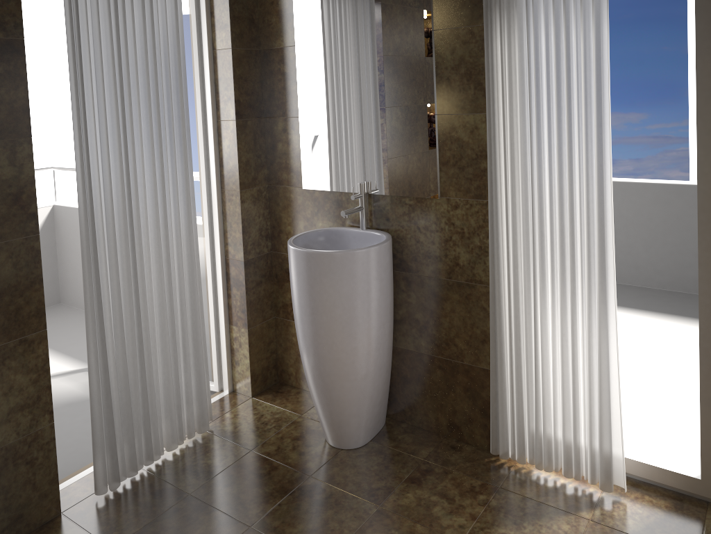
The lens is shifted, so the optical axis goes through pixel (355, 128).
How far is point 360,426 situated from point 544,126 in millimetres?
1486

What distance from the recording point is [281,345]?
321cm

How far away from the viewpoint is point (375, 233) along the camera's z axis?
2721mm

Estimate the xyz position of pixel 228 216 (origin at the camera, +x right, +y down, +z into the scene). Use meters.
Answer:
(-0.66, 0.45, 3.09)

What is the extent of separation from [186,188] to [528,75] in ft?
5.07

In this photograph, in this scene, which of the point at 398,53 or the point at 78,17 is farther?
the point at 398,53

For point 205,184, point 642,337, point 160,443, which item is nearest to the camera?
point 160,443

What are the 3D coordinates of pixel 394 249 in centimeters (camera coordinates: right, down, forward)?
(18, 55, 274)

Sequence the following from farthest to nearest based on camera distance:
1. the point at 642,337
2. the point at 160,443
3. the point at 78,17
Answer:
the point at 642,337
the point at 160,443
the point at 78,17

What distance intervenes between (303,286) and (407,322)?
0.56m

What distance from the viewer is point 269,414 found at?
9.57ft

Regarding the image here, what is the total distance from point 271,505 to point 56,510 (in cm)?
81

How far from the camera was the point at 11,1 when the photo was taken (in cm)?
213

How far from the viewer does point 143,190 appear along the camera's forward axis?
8.28ft

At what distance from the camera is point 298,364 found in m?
3.15

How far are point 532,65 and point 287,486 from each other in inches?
75.1

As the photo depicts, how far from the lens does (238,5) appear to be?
9.90ft

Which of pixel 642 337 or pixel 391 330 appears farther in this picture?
pixel 642 337

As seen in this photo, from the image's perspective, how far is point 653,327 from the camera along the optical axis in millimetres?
3790

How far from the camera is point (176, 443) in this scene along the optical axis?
8.61 ft

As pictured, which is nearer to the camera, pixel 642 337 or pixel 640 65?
pixel 642 337

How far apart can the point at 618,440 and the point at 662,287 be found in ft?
8.54

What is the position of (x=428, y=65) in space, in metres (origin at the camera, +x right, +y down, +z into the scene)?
(0.31, -0.27, 2.56)
